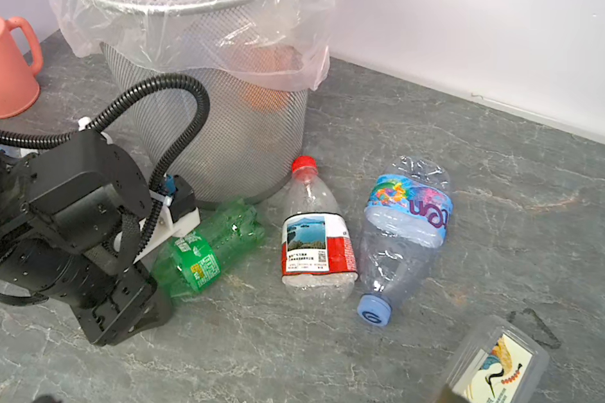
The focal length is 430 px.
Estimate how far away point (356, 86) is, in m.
0.69
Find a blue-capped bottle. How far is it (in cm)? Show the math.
Location: (410, 205)
Edge pixels: (377, 325), (423, 159)
Apparent size = √((423 − 377)² + (325 − 159)²) = 172 px
Physical size ≈ 19.8 cm
Distance from the camera = focal length × physical size / apparent size = 430 × 19.8 / 172 = 49.5 cm
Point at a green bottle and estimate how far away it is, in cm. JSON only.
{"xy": [192, 261], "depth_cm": 43.7}
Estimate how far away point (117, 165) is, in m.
0.28
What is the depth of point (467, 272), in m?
0.48
